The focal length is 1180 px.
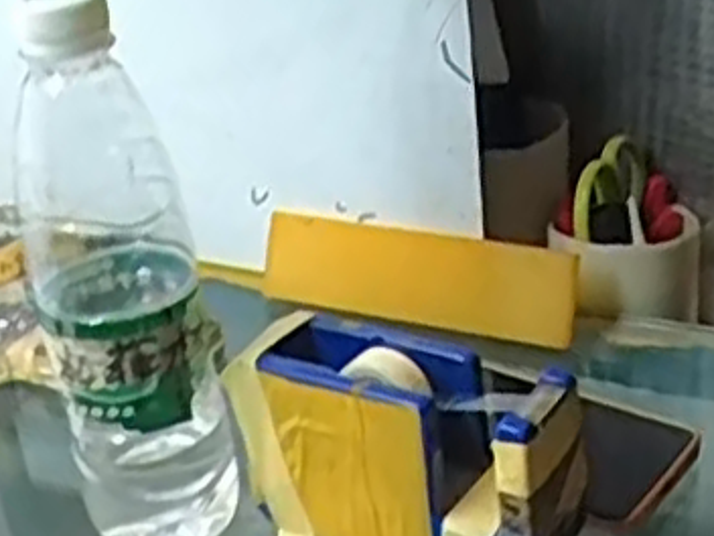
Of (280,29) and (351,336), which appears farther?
(280,29)

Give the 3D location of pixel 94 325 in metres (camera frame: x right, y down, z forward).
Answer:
(-0.097, 0.021, 0.441)

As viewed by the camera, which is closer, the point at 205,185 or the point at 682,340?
the point at 682,340

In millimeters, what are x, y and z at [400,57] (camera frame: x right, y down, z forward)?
(22, -108, 604)

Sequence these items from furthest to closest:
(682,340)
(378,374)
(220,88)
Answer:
(220,88)
(682,340)
(378,374)

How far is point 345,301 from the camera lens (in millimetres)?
674

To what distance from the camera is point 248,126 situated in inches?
26.90

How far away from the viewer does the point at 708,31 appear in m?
0.633

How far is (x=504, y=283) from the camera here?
2.041 ft

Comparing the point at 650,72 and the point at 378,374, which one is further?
the point at 650,72

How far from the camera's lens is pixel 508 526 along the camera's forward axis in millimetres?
422

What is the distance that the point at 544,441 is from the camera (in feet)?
1.324

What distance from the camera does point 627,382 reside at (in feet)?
2.101

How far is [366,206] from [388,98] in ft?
0.261

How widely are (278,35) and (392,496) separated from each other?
0.940 feet

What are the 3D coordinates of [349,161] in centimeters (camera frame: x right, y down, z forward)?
(-0.4, -6.0, 66.4)

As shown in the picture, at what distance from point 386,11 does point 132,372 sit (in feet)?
0.798

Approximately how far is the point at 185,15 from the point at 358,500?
0.318 meters

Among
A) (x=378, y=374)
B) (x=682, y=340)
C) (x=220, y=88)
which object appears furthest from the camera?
(x=220, y=88)

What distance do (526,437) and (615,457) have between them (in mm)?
353

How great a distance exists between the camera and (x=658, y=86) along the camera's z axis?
2.145ft

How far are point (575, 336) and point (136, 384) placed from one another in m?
0.264

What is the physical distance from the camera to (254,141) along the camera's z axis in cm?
68.8
